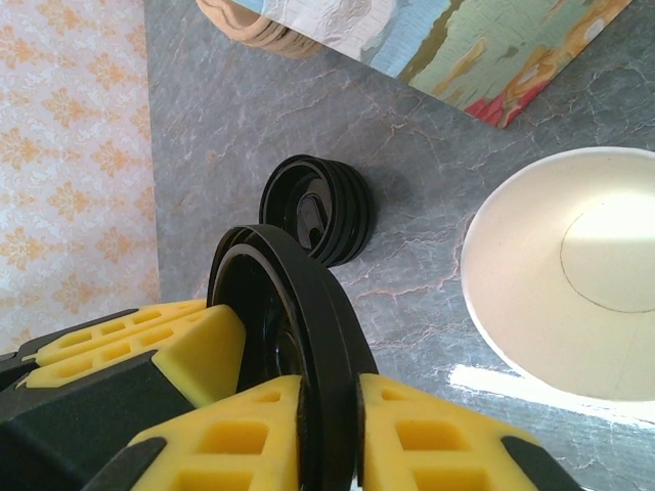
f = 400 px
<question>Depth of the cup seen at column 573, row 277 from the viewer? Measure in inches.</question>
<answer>The depth is 9.0 in.</answer>
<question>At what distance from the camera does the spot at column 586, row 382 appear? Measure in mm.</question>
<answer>142 mm or so.</answer>
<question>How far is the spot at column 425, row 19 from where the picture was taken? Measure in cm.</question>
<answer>It's roughly 15.1 cm from the lens.</answer>
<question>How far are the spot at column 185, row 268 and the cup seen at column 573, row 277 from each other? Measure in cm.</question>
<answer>47.6 cm or so.</answer>
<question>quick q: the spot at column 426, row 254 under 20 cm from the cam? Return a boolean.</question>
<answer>False</answer>
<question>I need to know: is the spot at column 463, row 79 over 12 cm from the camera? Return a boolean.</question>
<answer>True</answer>
